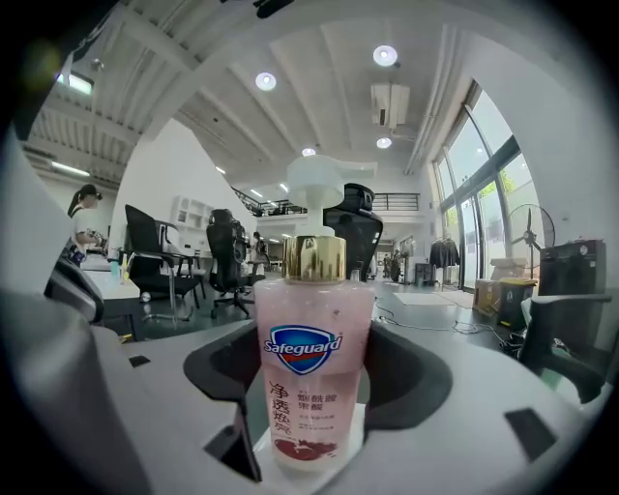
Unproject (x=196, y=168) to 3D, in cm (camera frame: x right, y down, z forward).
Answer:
(-290.4, -203.4, 280.5)

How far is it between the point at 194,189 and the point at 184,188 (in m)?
0.299

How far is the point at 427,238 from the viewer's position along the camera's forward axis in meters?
4.700

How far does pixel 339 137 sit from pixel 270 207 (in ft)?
15.783

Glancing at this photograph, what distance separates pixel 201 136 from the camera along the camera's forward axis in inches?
173.57

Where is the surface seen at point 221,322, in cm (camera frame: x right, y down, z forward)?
(-96.5, 75.5, 129.5)

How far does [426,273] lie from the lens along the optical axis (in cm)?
456.9

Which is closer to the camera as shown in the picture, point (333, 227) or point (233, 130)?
point (333, 227)

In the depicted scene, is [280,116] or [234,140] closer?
[280,116]

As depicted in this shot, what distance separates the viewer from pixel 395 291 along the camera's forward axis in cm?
353.8

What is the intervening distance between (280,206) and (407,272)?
6667 millimetres

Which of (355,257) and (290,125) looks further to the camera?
(290,125)

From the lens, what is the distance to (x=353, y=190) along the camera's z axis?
85.9 cm

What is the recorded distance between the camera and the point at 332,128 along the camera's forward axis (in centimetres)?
473.7

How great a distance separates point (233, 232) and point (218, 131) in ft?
20.795

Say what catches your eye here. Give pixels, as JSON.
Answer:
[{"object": "bottle", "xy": [311, 387]}, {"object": "shiny gold metallic collar", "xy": [315, 257]}]

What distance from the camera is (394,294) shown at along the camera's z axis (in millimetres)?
3136

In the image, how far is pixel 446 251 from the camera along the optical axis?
331.8cm
